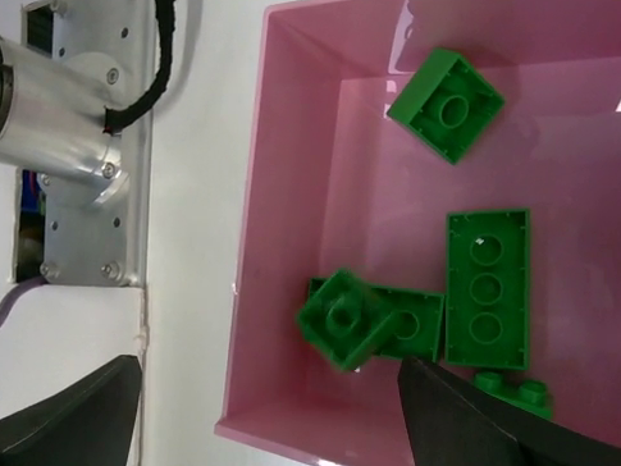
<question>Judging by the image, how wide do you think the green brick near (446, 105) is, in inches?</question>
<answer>I'd say 1.4 inches.</answer>
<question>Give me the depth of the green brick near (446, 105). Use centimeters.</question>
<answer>Estimated at 20.1 centimeters.</answer>
